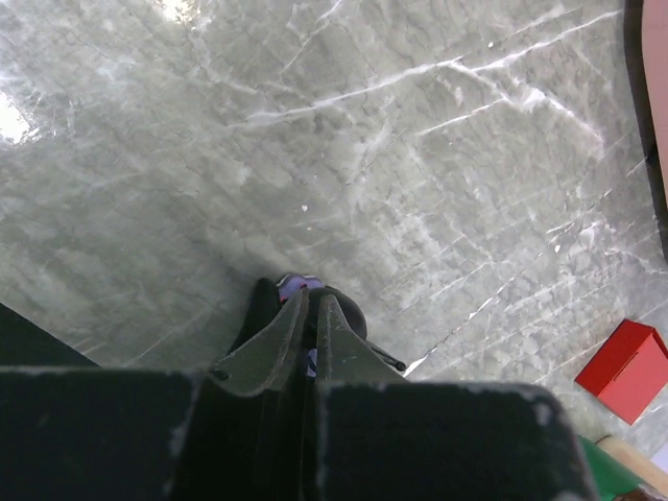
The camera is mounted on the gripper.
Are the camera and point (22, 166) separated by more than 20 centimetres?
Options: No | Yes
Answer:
No
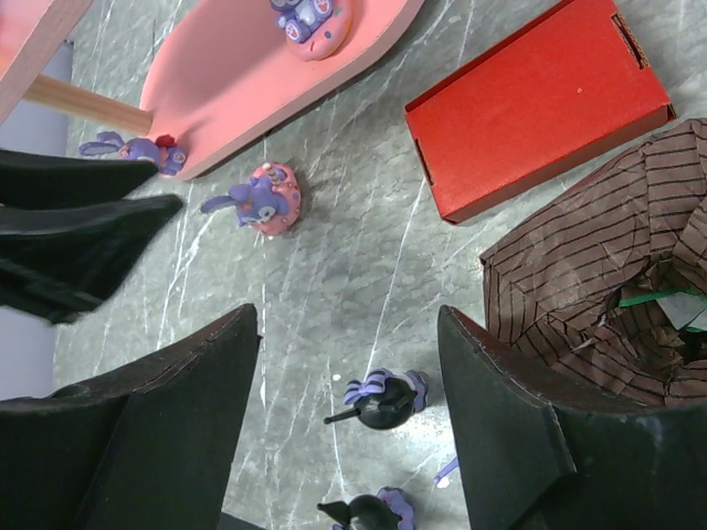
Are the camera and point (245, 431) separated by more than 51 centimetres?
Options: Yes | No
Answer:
No
